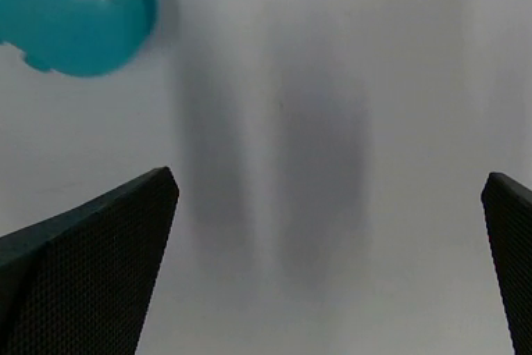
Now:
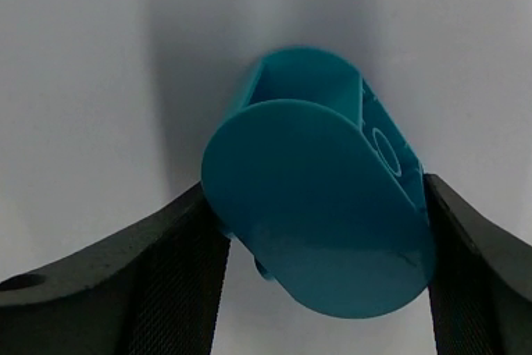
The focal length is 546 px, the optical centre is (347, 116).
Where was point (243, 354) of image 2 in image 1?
hidden
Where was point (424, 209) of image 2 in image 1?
on the gripper
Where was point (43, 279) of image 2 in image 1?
on the gripper
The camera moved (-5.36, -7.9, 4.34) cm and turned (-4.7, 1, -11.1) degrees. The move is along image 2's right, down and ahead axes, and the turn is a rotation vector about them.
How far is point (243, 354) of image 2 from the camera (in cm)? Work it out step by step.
Same point in image 1: hidden, so can't triangulate
Estimated depth ≈ 17.6 cm
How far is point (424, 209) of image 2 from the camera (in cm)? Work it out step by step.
Same point in image 1: it moves with the camera, so can't triangulate
Estimated depth ≈ 12.6 cm
